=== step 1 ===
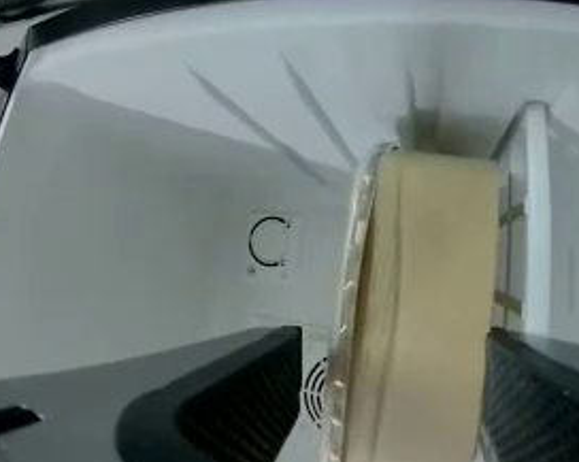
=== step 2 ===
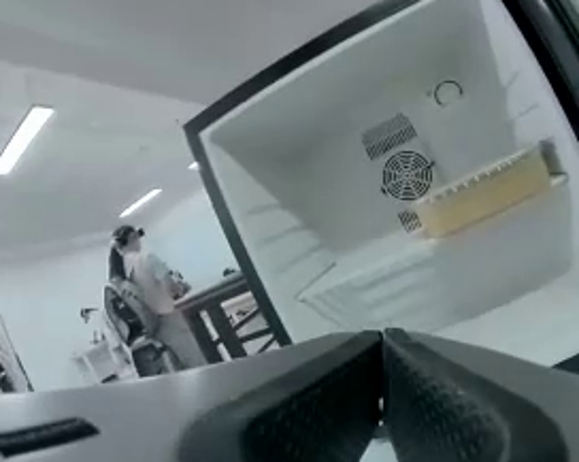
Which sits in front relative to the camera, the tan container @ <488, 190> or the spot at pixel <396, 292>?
The tan container @ <488, 190>
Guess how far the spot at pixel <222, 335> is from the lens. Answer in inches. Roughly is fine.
51 in
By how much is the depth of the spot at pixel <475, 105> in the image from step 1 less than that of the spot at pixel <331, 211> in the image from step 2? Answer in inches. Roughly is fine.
18 in
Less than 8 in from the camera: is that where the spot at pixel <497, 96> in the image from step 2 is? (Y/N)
N
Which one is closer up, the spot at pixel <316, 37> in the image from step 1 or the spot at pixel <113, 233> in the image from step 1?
The spot at pixel <316, 37> in the image from step 1
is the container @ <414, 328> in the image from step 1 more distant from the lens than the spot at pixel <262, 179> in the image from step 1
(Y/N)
N
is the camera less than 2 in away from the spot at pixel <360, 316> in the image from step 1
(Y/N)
N
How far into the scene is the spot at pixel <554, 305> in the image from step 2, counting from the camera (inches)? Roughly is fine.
13 in
